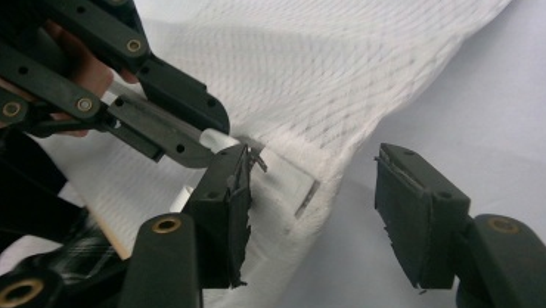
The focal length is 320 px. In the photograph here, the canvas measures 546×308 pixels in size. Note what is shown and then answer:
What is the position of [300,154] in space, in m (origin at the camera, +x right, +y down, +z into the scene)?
(0.010, 0.000, 0.119)

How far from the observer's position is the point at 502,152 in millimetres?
124

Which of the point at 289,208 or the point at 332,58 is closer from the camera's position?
the point at 289,208

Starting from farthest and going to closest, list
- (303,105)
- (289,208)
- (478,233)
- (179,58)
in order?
(179,58) → (303,105) → (289,208) → (478,233)

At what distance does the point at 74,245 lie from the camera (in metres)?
0.359

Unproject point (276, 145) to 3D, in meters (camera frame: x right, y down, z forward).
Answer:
(0.002, -0.004, 0.130)

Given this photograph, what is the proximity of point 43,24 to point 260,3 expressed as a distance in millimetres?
133

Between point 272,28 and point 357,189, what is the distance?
12.1cm

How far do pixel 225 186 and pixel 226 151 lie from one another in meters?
0.038

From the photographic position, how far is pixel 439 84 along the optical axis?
144 millimetres

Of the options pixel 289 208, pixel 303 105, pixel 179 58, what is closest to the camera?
pixel 289 208

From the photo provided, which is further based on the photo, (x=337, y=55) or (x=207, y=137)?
(x=337, y=55)

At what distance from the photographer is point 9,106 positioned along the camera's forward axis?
11.1cm

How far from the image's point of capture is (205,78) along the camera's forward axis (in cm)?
22.6

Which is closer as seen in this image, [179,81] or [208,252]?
[208,252]

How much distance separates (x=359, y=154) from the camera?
15.3 centimetres

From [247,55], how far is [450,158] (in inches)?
5.48

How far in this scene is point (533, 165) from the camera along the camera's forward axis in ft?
0.385

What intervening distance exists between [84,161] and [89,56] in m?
0.125

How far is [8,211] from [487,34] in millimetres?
559

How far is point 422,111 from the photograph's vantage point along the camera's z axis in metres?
0.145

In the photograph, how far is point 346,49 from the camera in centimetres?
17.0

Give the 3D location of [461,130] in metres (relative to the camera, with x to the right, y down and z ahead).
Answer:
(0.081, -0.010, 0.134)
